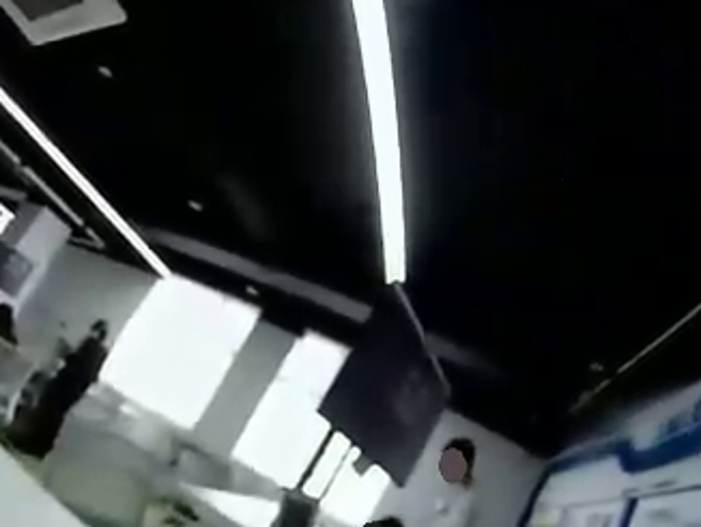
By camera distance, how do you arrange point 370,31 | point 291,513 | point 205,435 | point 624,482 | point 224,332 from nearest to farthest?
point 291,513, point 370,31, point 624,482, point 205,435, point 224,332

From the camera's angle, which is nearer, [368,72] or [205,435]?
[368,72]

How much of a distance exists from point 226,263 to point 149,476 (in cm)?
338.7

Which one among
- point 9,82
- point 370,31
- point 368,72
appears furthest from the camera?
point 9,82

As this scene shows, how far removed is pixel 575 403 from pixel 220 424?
3790 mm

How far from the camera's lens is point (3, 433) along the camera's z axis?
2672mm

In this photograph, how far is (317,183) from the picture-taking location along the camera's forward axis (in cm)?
336.5

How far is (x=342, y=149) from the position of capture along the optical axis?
2.951 m

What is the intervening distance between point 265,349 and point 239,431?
1023 millimetres

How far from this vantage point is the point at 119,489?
133.3 cm

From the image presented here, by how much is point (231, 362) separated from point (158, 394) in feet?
3.201

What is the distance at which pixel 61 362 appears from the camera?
3.305 metres

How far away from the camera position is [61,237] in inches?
221.55

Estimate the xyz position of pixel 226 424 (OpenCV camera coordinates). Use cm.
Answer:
(-137.8, 178.4, 472.7)

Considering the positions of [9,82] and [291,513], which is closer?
[291,513]

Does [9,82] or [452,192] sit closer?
[452,192]

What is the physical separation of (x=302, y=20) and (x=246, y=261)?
117.04 inches

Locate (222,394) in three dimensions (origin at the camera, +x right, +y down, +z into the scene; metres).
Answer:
(-1.467, 1.486, 4.926)

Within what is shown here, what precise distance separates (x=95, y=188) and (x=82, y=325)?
7.588 ft

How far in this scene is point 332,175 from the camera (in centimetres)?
322.8

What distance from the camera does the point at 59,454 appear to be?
121.6cm

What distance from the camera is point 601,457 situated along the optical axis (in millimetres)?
2836

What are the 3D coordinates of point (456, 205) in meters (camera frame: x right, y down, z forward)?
(0.663, -0.385, 2.802)
